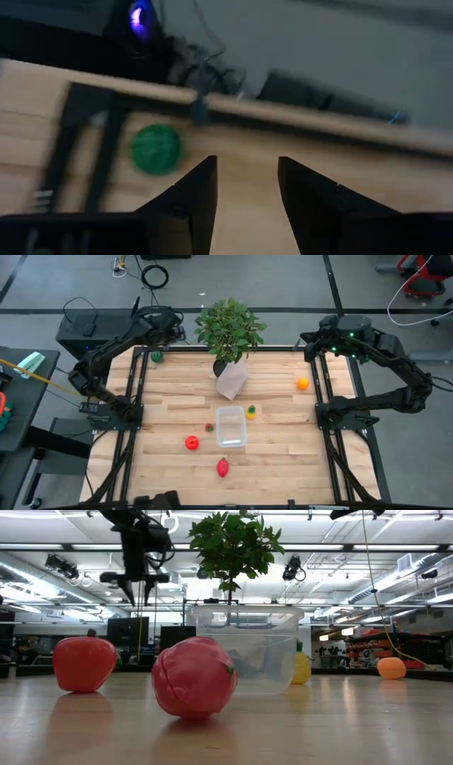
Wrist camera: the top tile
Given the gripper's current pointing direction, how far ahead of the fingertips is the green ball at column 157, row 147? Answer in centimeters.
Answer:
13.6 cm
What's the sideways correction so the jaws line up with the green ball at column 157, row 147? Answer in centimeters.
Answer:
Left by 9.0 cm
